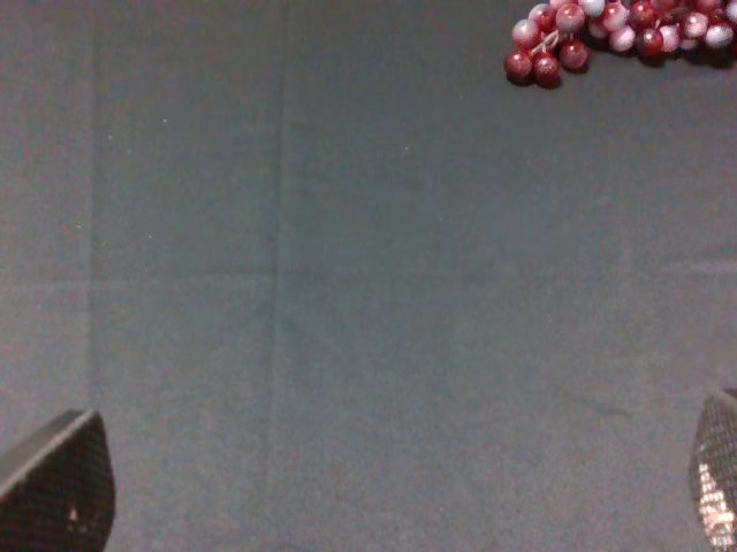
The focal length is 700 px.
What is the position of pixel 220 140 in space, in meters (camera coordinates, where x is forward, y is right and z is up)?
(0.445, -0.098, 0.089)

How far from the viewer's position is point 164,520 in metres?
0.108

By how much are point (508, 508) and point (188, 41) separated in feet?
1.201

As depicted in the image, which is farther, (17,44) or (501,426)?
(17,44)

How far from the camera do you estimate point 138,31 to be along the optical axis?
0.487 meters

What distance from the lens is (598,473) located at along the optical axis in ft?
1.159

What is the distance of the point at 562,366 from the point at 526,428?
4.2 centimetres

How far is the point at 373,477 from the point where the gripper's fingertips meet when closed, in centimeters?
23.2

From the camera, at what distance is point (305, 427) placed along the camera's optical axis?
356mm

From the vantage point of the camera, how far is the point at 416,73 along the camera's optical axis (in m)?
0.484

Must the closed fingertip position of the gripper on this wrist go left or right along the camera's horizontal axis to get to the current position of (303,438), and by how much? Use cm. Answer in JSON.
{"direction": "left", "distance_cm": 4.0}

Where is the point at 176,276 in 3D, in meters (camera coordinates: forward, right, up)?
(0.395, -0.112, 0.002)

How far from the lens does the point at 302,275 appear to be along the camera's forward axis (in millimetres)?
400

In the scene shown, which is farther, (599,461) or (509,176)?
(509,176)

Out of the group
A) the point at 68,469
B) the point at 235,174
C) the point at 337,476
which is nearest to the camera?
the point at 68,469

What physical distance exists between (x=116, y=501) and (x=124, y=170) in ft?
1.218

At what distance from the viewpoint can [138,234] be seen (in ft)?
1.336

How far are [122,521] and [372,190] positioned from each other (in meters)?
0.353

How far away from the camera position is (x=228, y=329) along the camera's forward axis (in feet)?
1.249

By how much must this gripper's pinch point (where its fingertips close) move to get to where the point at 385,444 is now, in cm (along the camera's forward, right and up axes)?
(23.0, 0.2, -5.3)

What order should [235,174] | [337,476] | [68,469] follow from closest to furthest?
[68,469], [337,476], [235,174]

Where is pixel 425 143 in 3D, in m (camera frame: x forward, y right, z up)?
(0.454, 0.033, 0.089)

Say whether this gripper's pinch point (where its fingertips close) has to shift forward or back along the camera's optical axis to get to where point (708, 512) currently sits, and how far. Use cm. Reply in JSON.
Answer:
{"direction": "back", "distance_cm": 2.7}

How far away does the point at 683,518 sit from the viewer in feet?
0.334

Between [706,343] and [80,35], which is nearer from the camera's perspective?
[706,343]

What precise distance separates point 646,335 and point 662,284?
37mm

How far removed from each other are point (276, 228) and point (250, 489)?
0.152 metres
